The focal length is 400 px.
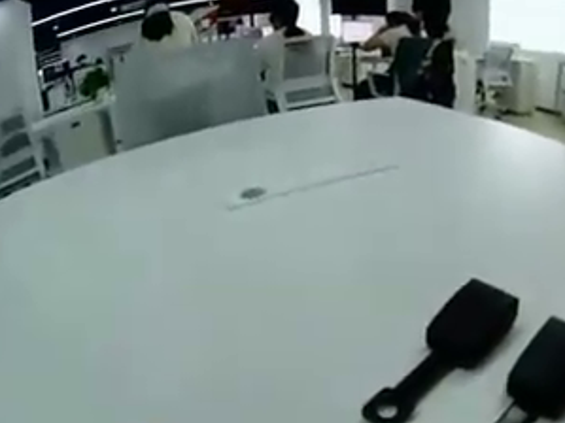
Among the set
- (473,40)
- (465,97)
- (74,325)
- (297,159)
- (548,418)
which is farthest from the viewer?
(473,40)

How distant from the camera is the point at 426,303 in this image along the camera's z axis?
0.34 meters

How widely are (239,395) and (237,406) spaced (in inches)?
0.41

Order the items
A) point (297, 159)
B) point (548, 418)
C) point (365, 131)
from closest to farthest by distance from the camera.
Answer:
1. point (548, 418)
2. point (297, 159)
3. point (365, 131)

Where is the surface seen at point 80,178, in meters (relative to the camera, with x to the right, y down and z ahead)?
(-0.489, -0.088, 0.871)

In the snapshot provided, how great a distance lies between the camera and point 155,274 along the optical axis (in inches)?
17.39

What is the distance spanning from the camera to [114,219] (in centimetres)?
61.0

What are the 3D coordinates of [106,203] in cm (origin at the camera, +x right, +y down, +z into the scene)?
(-32.5, -2.2, 68.6)

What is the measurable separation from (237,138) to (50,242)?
0.50 meters

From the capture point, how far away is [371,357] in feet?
0.95

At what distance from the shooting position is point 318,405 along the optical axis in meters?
0.26

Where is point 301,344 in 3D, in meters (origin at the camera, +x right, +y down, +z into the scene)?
(0.013, 0.108, 0.313)

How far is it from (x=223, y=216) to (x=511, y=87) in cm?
445.4

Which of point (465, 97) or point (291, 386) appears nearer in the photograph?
point (291, 386)

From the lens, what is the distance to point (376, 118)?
3.241ft

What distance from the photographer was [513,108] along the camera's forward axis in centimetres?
393.0

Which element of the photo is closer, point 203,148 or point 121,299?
point 121,299

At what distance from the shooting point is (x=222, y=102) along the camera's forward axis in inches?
46.93

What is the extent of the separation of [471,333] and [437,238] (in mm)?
184

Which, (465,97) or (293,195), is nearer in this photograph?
(293,195)

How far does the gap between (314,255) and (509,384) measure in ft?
0.83

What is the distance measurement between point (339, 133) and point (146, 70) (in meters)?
0.64

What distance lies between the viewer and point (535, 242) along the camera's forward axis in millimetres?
393
